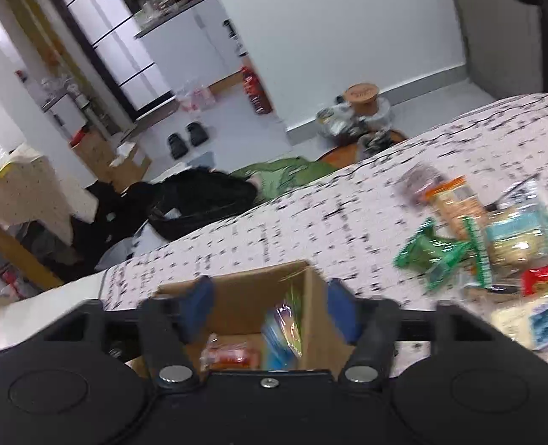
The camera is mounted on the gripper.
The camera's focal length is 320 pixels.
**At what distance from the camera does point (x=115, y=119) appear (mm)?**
2838mm

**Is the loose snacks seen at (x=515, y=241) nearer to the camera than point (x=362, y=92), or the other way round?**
the loose snacks seen at (x=515, y=241)

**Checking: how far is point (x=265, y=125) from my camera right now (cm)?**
161.9cm

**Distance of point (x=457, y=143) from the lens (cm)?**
33.0cm

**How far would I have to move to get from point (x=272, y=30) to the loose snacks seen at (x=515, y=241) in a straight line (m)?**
1.193m

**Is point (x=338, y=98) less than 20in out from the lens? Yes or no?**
no

